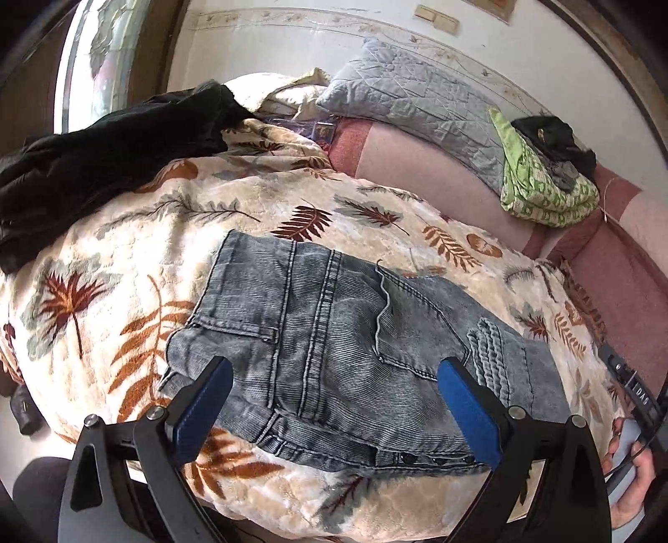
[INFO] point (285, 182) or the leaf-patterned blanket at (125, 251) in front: leaf-patterned blanket at (125, 251)
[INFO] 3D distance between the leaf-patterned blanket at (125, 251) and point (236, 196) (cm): 18
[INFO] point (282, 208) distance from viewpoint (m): 0.38
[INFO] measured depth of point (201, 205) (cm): 32
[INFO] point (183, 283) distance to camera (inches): 8
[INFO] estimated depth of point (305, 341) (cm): 18
